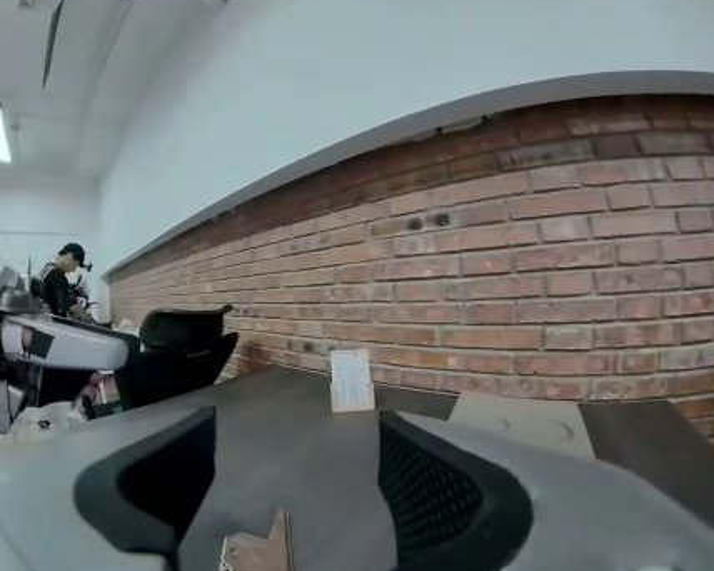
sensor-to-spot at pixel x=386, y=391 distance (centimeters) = 67.1
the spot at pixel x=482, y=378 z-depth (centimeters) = 59.5
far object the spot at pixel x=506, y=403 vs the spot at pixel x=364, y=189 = spot at pixel x=364, y=189
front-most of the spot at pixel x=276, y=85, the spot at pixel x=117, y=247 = spot at pixel x=276, y=85
